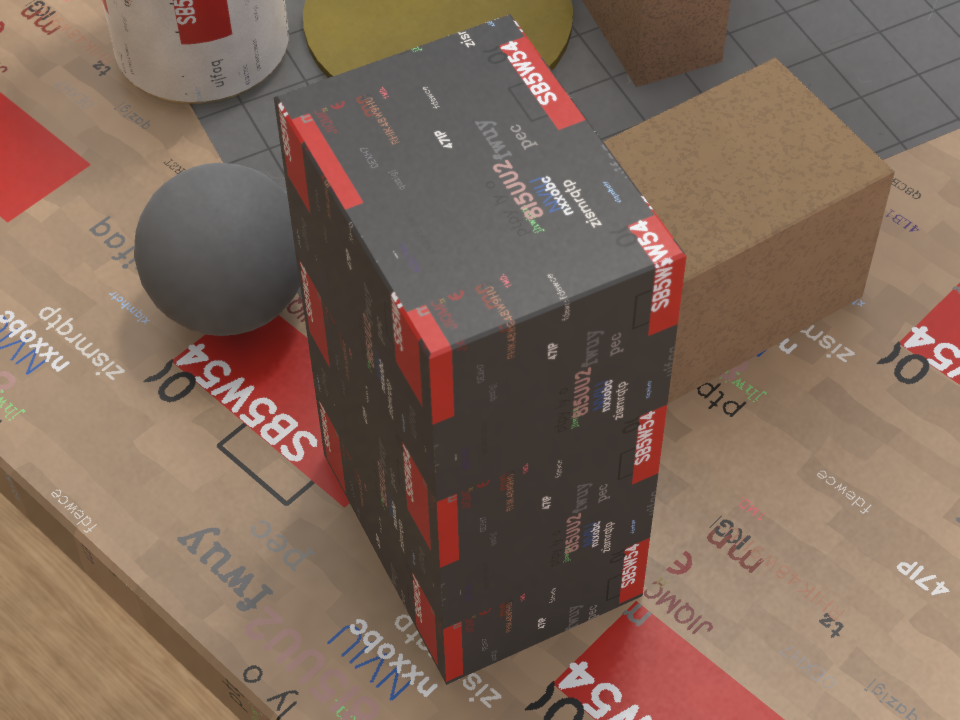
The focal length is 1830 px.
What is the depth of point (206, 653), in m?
0.55
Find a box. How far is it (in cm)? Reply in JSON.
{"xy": [482, 336], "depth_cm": 41.1}
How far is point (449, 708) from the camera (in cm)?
53.5
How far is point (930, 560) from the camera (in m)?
0.56
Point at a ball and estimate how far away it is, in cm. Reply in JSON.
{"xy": [218, 249], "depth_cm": 57.3}
